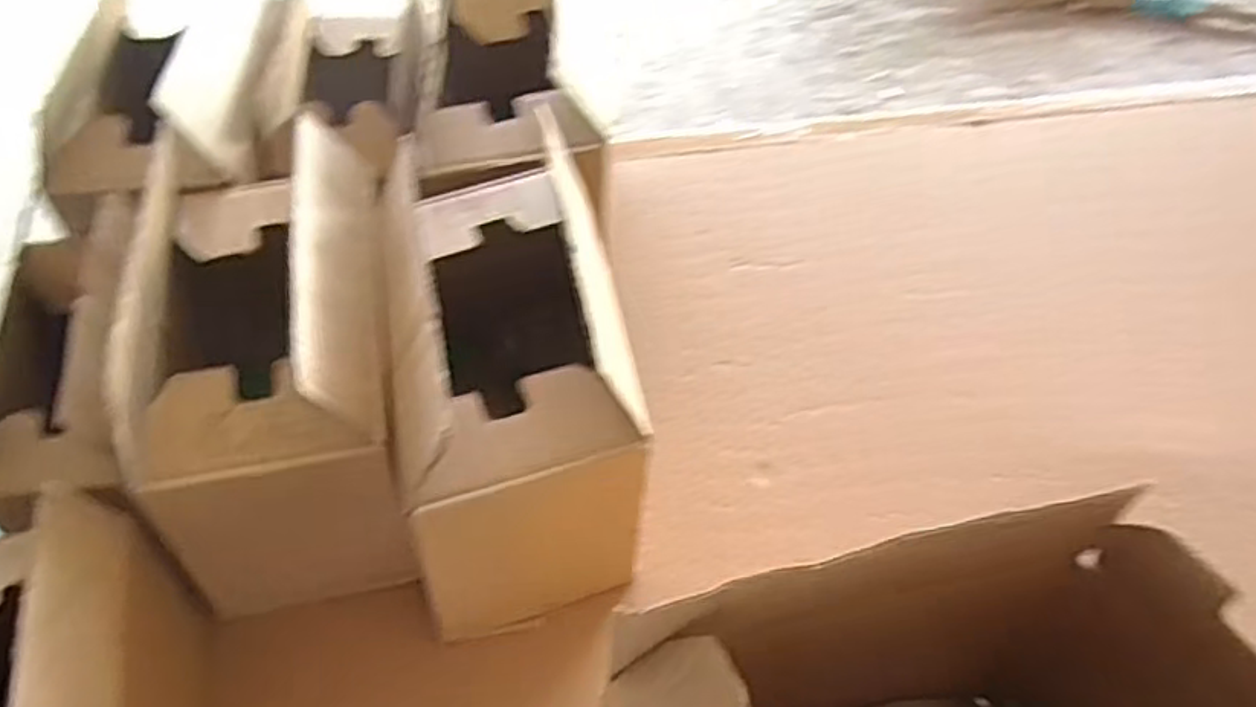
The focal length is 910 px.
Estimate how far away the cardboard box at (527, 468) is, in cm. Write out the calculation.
Edge pixels: (407, 139), (514, 630)
True size ≈ 30.8 cm
Apparent size = √((514 − 407)² + (630 − 139)²) = 503 px
Distance = focal length × true size ÷ apparent size = 910 × 30.8 ÷ 503 = 55.7 cm
